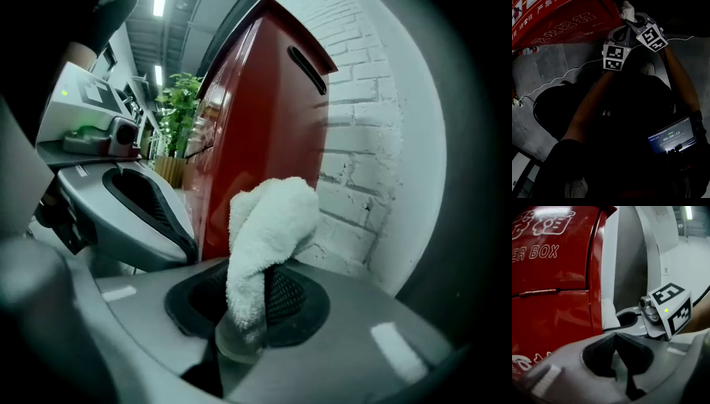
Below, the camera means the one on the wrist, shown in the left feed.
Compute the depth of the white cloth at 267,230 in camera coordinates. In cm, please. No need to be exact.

around 8 cm

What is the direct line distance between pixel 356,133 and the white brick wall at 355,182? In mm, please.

around 104 mm

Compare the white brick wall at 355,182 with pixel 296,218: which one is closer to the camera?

pixel 296,218

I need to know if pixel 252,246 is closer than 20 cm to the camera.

yes

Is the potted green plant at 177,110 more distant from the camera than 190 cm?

no

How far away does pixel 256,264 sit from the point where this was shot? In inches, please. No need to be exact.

around 3 in

